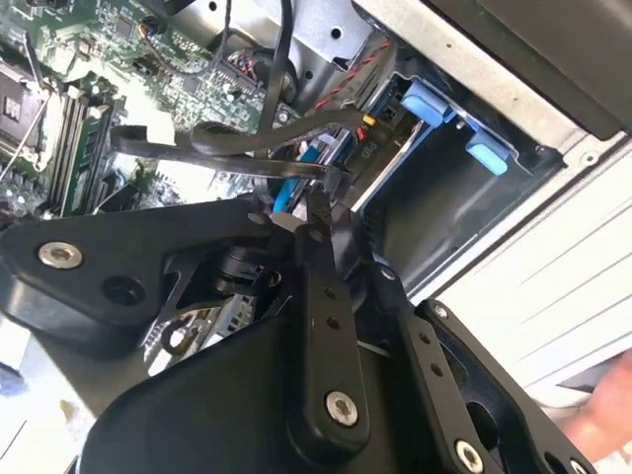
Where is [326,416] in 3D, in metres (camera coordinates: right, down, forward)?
(0.002, 0.028, 0.062)

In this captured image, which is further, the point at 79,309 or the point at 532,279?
the point at 532,279

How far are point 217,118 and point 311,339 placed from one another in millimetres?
267

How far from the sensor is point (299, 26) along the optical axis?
0.615 feet

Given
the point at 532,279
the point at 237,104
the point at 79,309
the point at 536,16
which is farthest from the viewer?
the point at 532,279

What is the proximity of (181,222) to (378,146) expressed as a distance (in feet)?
0.288

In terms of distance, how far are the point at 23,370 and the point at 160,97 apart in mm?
279

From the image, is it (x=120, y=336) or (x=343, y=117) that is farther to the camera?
(x=343, y=117)

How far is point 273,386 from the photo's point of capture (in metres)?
0.071

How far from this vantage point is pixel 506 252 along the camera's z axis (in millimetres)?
348

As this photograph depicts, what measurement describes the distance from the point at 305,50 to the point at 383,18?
0.573ft

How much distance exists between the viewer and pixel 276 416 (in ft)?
0.218

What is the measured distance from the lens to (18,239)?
0.067m

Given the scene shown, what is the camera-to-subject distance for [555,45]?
11.3cm

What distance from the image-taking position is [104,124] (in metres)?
0.320

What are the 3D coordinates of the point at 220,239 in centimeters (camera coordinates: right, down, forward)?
(-2.3, 0.1, 9.4)

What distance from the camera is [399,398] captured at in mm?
79

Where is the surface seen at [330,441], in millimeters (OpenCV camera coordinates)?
(2, 31, 59)

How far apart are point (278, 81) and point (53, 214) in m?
0.301

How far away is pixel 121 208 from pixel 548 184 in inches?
11.92

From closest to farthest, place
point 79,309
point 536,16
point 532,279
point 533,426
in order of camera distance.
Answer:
point 79,309 → point 533,426 → point 536,16 → point 532,279

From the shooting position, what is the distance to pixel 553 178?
137 millimetres

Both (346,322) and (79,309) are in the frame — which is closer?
(79,309)
